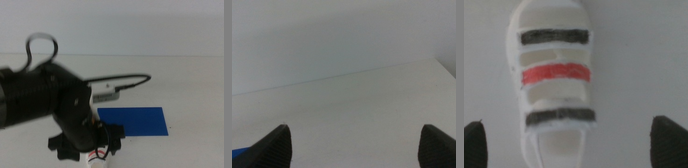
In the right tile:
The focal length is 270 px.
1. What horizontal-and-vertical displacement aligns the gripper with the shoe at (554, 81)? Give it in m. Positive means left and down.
(0.008, -0.010)
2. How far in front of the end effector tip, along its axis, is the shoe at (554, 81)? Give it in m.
0.036
